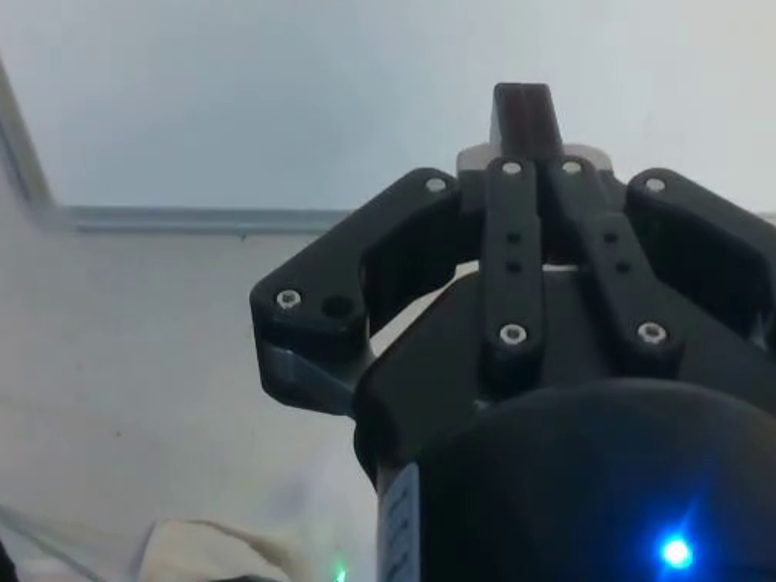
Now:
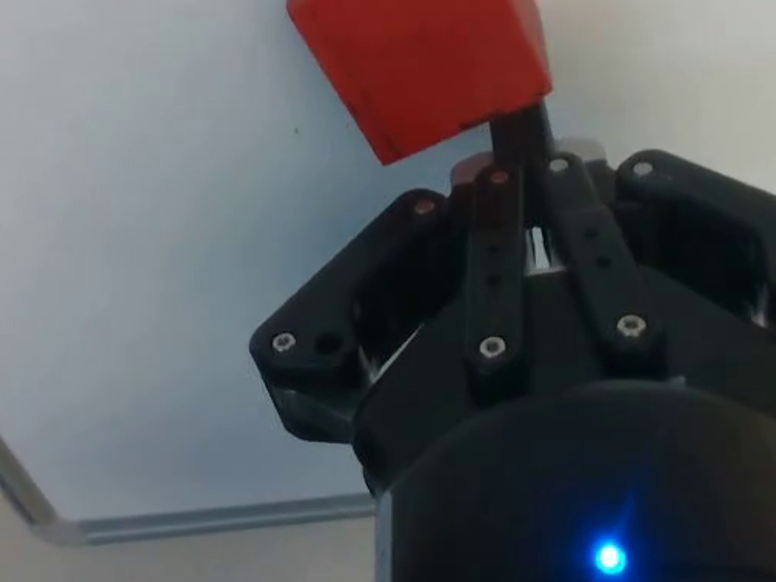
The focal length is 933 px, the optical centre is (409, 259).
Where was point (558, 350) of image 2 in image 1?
moved
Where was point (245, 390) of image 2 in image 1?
[267, 84]
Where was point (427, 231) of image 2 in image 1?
moved
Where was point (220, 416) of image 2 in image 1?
[236, 110]
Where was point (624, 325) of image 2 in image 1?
moved
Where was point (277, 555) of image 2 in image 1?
[252, 268]
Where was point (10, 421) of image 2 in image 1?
[29, 86]
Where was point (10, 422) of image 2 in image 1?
[29, 88]
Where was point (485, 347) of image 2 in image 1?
moved
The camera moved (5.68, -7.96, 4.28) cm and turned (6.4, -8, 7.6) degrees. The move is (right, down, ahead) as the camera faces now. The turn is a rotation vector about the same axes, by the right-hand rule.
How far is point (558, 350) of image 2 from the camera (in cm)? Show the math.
Same point in image 1: it moved, so can't triangulate
Estimated depth ≈ 14.0 cm
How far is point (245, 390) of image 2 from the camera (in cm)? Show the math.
Same point in image 1: (267, 84)
Lens distortion: small
Without the rotation = (267, 84) rotated by (-6.4, 8, -7.6) degrees = (385, 203)
Disparity in y = 203 - 390 = -187 px
Pixels from centre = 203 - 259 = -56 px
Depth = (focal length × move down - pixels from centre × move ahead) / disparity = (933 × (-7.96) - (-56) × 4.28) / (-187) = (-7426.68 - (-239.68)) / (-187) = -7187 / (-187) = 38.4 cm
